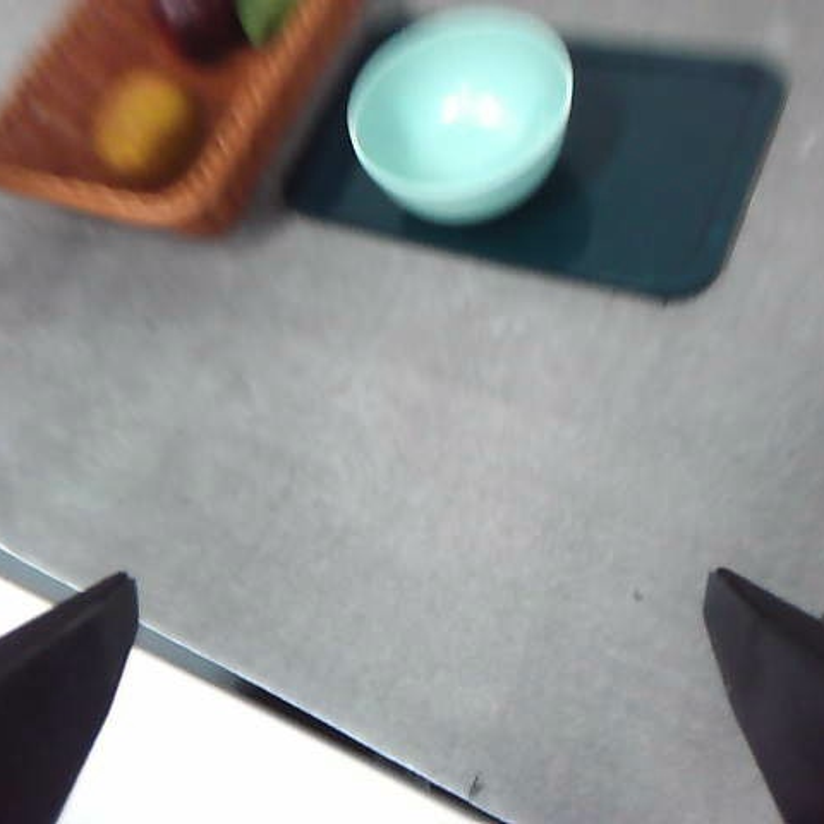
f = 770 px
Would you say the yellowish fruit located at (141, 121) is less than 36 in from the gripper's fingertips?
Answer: yes
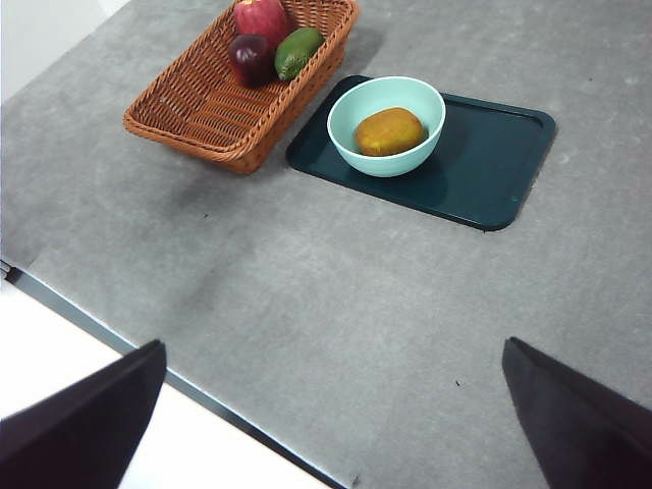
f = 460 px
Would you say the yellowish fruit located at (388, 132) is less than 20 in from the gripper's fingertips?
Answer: yes
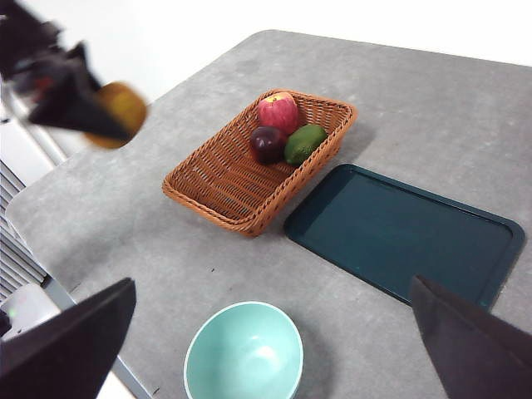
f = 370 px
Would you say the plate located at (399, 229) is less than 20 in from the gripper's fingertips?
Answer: yes
